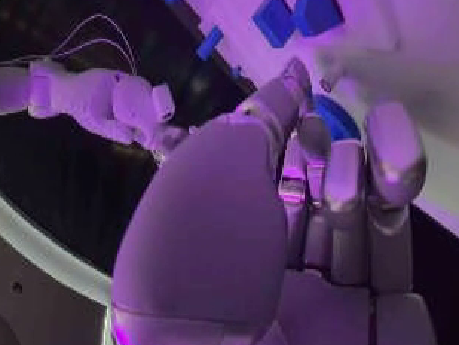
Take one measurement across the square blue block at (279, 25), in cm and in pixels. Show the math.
True size ≈ 2.1 cm
Edge pixels: (263, 3), (289, 38)
Size in the image = √((289 − 263)² + (38 − 3)²) = 44 px
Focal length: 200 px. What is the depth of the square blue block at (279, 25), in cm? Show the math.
Distance from the camera = focal length × true size ÷ size in the image = 200 × 2.1 ÷ 44 = 9.5 cm
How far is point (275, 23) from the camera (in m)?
0.10
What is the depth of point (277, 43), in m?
0.11
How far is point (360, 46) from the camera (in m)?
0.08
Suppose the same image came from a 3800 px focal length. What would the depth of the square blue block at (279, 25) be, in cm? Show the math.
Distance from the camera = focal length × true size ÷ size in the image = 3800 × 2.1 ÷ 44 = 181.4 cm
